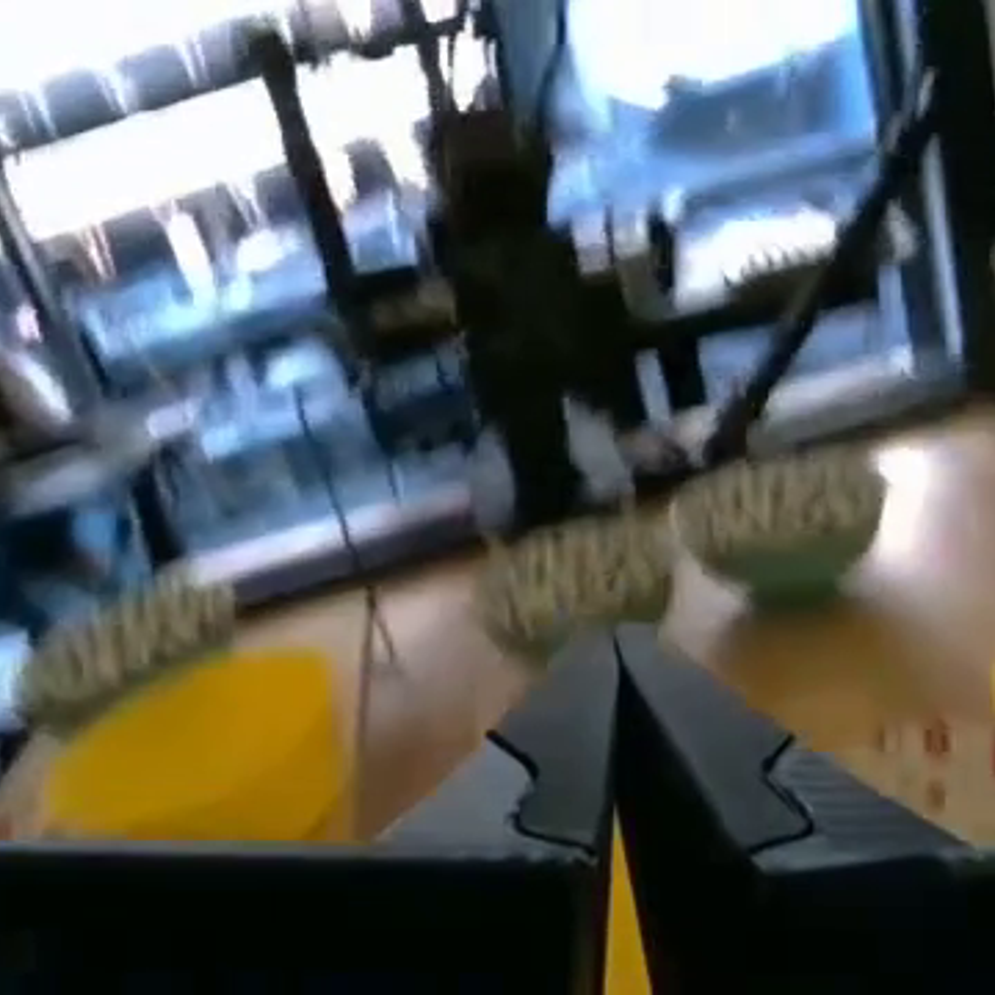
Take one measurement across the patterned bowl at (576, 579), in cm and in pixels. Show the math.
Real size ≈ 11.8 cm
Edges: (482, 616), (670, 550)
Apparent size = √((670 - 482)² + (616 - 550)²) = 199 px
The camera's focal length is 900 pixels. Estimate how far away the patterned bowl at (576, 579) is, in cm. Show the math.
Depth = focal length × real size / apparent size = 900 × 11.8 / 199 = 53.4 cm
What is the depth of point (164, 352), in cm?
305.6
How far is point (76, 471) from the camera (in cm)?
209.5
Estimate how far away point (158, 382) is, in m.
3.080
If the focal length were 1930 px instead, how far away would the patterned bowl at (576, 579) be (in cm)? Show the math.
Depth = focal length × real size / apparent size = 1930 × 11.8 / 199 = 114.4 cm
